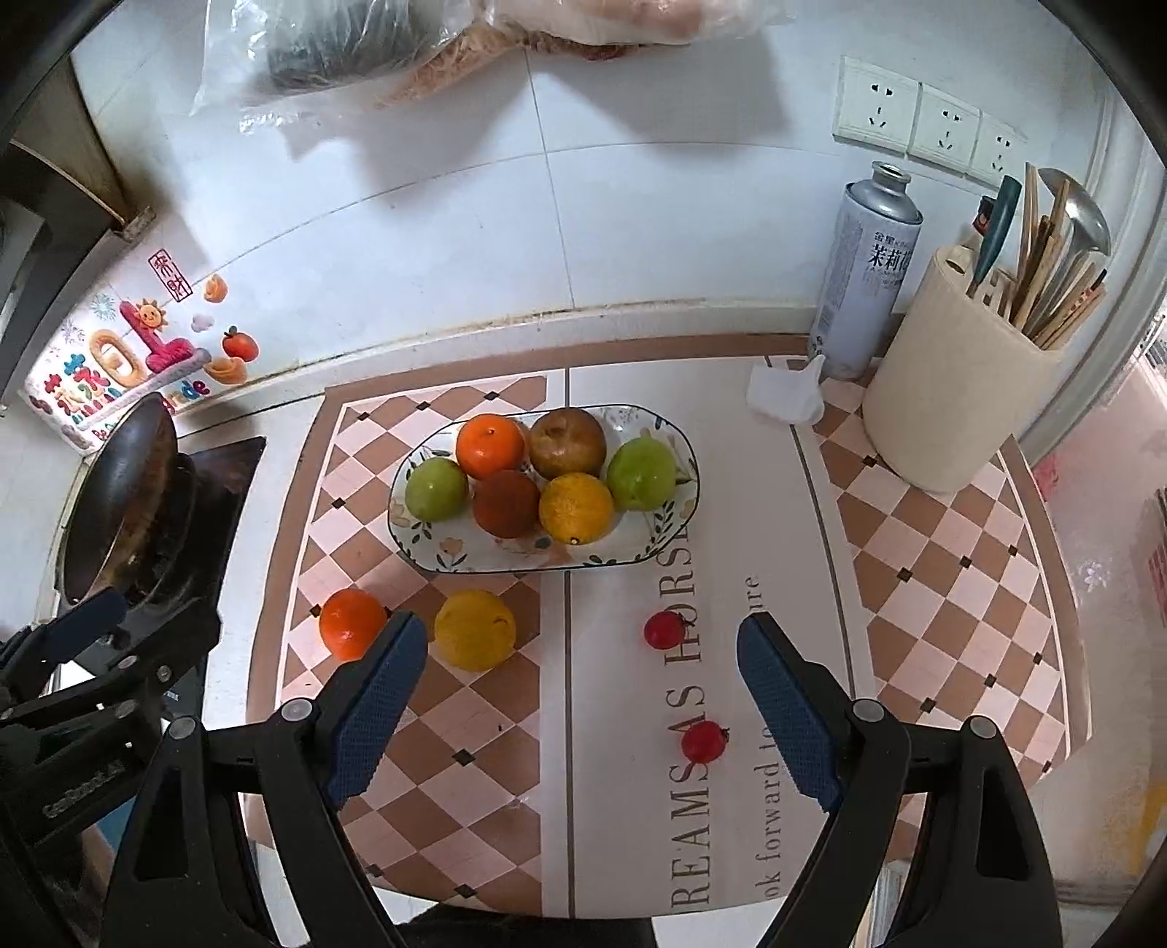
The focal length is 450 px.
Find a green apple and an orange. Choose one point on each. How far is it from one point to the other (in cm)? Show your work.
Green apple: at (642, 469), depth ≈ 34.2 cm
Orange: at (492, 443), depth ≈ 37.6 cm
Difference in the image plane ≈ 12.4 cm
Depth difference = 37.6 − 34.2 = 3.4 cm
Total distance = √(difference in the image plane² + depth difference²) = √(12.4² + 3.4²) = 12.9 cm
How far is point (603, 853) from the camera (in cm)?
25.2
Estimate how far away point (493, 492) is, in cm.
35.0
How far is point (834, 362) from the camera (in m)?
0.418
